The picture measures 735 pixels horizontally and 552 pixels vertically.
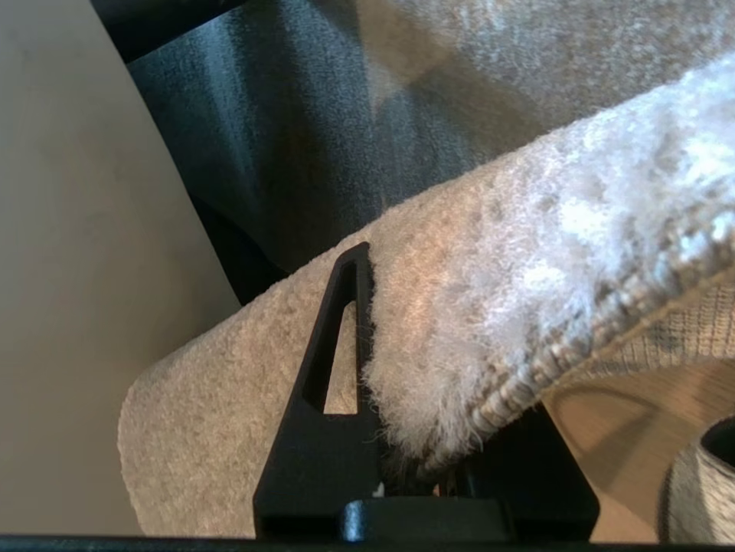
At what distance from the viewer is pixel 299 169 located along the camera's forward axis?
430mm

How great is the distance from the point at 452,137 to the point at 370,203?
0.378 ft

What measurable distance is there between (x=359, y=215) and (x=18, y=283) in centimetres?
25.4

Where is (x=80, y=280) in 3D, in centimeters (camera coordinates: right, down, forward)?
(-13.2, 0.2, 22.3)

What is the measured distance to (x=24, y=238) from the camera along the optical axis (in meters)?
0.199

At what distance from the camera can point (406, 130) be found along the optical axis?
30.5cm

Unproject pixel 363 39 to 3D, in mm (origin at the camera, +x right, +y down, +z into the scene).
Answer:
(-3, -137, 285)

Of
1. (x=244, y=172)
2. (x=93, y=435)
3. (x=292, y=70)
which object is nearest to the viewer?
(x=93, y=435)

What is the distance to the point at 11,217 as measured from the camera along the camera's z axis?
0.632 ft

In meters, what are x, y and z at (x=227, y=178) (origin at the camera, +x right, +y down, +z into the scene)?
(-0.156, -0.108, 0.545)

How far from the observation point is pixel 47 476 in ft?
0.782

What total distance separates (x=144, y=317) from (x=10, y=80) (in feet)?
0.400

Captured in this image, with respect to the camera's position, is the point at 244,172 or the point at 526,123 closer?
the point at 526,123

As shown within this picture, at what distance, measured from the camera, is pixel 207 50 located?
428 mm

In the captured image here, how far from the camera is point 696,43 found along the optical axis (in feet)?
0.602

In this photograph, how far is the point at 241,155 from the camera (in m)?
0.492

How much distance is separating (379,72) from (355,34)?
0.082ft

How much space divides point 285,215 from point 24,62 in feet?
1.059

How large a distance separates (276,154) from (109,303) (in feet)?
0.801

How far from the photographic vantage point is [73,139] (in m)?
0.203

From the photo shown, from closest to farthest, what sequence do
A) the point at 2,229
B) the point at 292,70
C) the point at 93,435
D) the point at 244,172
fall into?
the point at 2,229
the point at 93,435
the point at 292,70
the point at 244,172

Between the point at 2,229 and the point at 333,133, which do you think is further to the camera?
the point at 333,133
